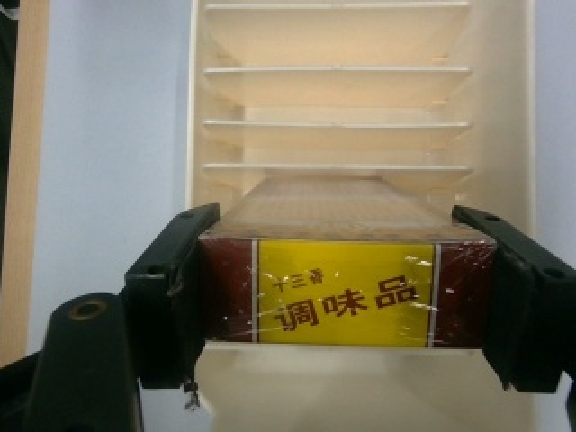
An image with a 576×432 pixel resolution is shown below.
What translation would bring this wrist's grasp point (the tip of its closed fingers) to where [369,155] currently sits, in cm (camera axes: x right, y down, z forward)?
(3.6, -4.3, 11.0)

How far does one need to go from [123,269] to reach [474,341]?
21.7cm

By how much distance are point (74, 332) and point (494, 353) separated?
7.8 cm

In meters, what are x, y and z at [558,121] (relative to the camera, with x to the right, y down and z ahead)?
(0.165, -0.058, 0.234)

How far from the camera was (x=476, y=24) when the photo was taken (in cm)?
17.7

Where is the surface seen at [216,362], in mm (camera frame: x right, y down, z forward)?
(-36, 75, 200)

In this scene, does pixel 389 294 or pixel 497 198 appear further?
pixel 497 198

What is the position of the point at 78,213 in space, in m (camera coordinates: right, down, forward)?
(-0.132, -0.002, 0.246)

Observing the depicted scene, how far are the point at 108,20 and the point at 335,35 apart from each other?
153 mm

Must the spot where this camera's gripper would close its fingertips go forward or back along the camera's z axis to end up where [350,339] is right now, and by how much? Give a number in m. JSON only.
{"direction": "back", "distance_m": 0.039}

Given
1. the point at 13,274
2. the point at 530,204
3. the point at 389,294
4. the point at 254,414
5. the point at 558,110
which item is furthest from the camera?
the point at 13,274

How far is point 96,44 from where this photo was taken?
25.0 centimetres

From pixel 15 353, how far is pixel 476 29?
0.33 m

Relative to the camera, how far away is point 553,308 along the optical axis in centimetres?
6.7

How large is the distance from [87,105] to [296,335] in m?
0.24

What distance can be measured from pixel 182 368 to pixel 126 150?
204 mm

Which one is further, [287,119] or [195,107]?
[287,119]

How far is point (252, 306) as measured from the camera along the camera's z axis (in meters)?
0.07

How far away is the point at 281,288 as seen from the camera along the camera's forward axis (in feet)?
0.23

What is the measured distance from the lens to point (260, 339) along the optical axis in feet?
0.24

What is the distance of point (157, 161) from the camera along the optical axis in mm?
246

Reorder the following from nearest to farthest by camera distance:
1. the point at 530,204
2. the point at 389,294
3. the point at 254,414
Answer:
1. the point at 389,294
2. the point at 530,204
3. the point at 254,414

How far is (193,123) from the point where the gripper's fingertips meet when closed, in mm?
110

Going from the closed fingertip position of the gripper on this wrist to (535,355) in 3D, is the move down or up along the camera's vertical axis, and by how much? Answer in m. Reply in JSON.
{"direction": "down", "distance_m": 0.017}

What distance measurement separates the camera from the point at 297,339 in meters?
0.07

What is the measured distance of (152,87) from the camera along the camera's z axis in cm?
24.8

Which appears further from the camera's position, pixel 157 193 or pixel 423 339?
pixel 157 193
